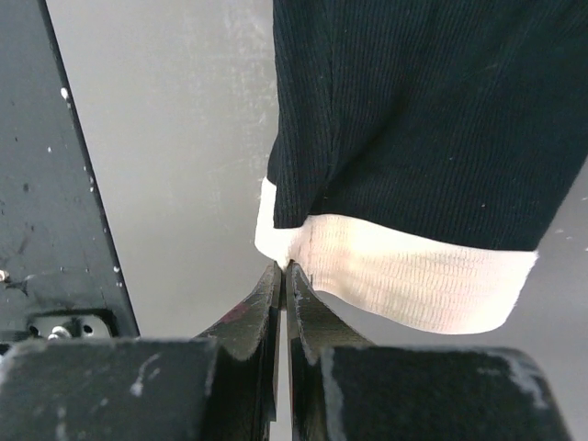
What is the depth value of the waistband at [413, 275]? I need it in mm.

140 millimetres

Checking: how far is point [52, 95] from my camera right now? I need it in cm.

18.9 centimetres

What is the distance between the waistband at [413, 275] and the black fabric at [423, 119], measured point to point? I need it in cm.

6.0 centimetres

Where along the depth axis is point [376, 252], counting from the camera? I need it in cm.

14.5 centimetres

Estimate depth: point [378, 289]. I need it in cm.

14.5 centimetres

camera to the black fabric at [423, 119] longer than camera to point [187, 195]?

no

